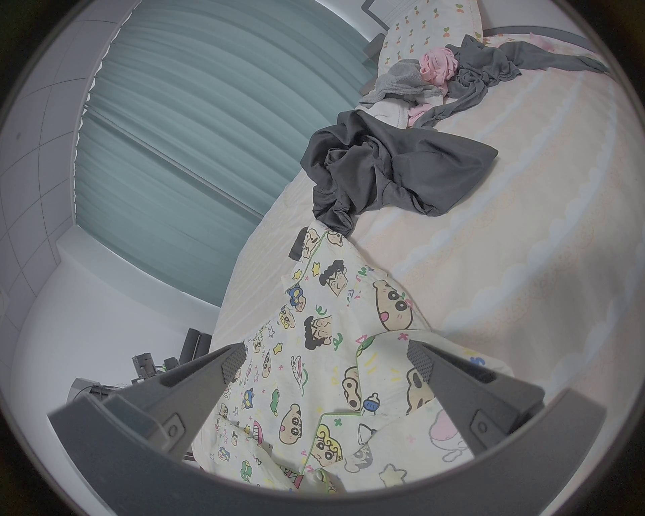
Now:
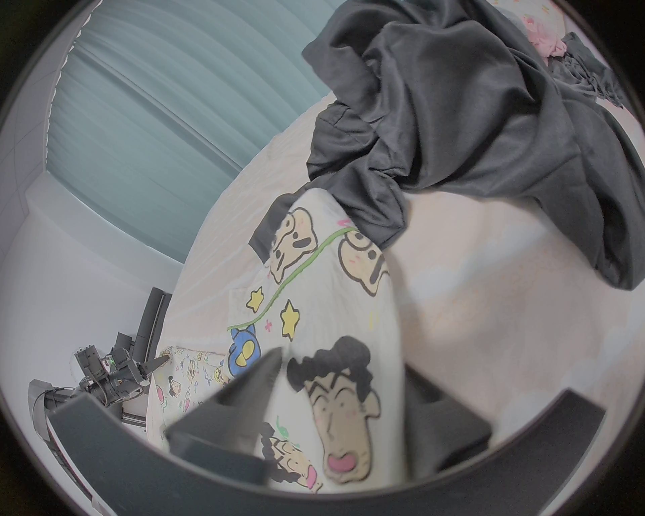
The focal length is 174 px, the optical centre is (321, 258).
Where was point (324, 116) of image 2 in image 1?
[316, 189]
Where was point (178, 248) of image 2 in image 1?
[212, 292]
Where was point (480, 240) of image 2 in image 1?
[376, 224]
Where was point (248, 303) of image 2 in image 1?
[293, 277]
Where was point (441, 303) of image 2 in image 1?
[363, 249]
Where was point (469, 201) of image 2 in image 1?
[375, 211]
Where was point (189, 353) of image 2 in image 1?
[252, 336]
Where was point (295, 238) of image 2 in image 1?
[312, 239]
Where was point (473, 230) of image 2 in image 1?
[375, 222]
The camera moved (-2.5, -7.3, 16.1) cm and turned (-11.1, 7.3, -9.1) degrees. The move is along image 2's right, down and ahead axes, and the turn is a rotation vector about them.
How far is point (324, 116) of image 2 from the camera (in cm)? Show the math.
Match in image 1: (316, 189)
Lens distortion: too large to triangulate
Estimated depth ≈ 12.3 cm
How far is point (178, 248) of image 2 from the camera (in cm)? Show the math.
Match in image 1: (212, 292)
Lens distortion: too large to triangulate
Estimated depth ≈ 176.1 cm
